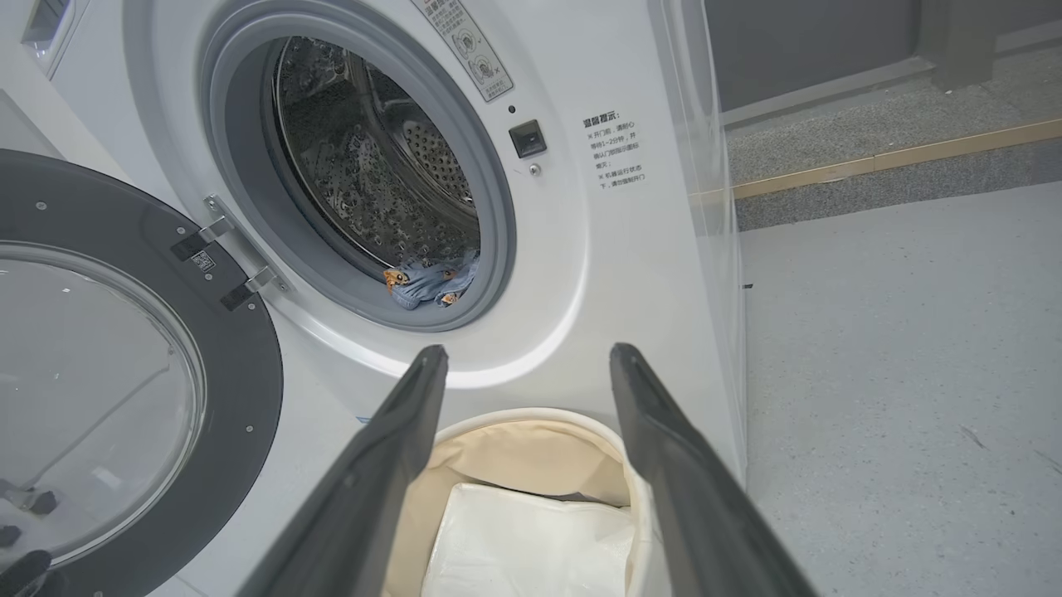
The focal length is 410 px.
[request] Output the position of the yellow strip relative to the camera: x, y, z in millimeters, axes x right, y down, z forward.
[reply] (813, -283, 690)
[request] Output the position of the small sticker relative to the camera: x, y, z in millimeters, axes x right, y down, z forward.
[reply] (57, -99, 257)
